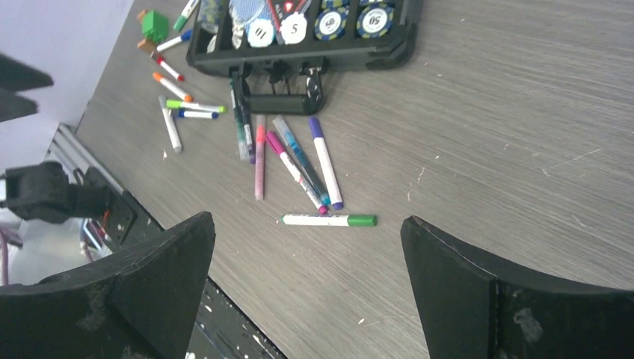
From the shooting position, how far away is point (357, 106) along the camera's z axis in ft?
1.287

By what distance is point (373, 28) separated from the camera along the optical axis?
13.53 inches

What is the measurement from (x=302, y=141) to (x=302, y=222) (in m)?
0.105

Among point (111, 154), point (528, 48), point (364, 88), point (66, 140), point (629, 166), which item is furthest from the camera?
point (66, 140)

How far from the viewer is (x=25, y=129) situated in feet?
2.371

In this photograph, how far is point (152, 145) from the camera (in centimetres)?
58.2

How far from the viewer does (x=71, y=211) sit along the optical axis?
1.769 ft

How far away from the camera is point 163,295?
0.099 metres

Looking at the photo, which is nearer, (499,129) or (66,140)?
(499,129)

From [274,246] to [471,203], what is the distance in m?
0.240

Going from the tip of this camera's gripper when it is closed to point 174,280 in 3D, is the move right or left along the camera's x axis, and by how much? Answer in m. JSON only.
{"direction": "left", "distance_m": 0.043}

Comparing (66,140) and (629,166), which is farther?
(66,140)

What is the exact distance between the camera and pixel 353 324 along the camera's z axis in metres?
0.356

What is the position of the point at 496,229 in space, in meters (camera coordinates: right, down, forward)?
(0.172, 0.044, 0.303)

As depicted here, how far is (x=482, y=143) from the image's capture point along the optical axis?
31.9 centimetres

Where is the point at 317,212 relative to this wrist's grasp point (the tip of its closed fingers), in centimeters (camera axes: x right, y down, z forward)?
(0.8, 1.7, 24.8)

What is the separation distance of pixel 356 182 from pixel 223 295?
0.247m

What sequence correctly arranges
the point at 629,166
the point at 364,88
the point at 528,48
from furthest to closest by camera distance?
the point at 364,88 > the point at 528,48 > the point at 629,166

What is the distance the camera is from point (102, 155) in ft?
2.160

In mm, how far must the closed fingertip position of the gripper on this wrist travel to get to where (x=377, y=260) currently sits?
227

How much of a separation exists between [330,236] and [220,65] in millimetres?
286

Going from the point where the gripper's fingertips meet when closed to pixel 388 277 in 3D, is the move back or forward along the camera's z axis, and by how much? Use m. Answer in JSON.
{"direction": "forward", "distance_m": 0.195}

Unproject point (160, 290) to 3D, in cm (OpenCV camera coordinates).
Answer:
(-4.6, 3.2, 9.7)

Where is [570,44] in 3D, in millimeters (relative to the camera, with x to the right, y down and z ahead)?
(238, -128, 295)

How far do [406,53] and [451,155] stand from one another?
0.394ft

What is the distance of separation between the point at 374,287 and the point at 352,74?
0.834 ft

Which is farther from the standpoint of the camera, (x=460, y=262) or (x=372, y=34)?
(x=372, y=34)
